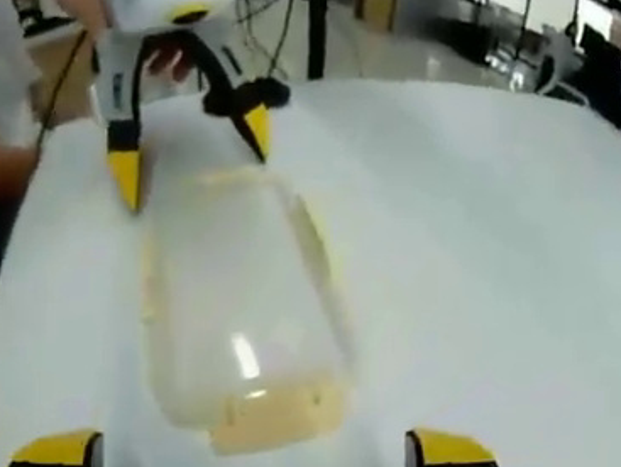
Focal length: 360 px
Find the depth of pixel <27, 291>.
About 0.189 m from the camera.
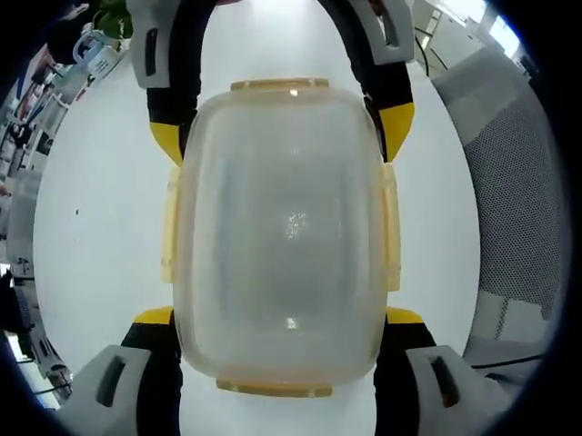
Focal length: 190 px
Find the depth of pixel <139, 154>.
About 0.189 m from the camera.
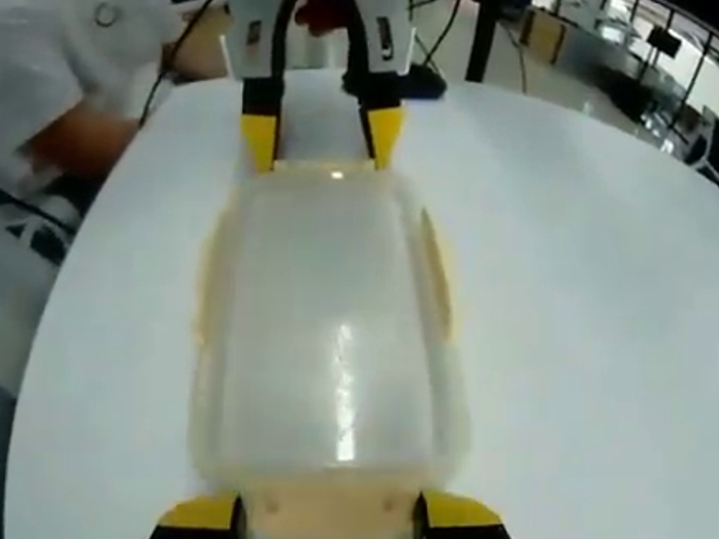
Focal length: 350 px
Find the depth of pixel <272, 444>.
About 0.111 m from the camera.
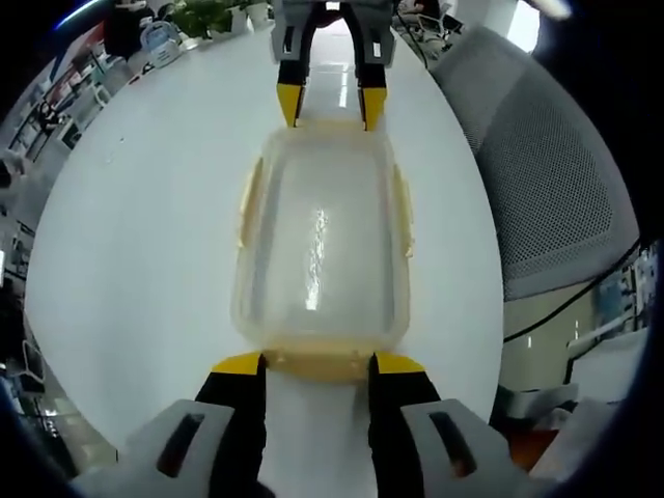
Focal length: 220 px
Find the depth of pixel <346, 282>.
About 0.138 m from the camera.
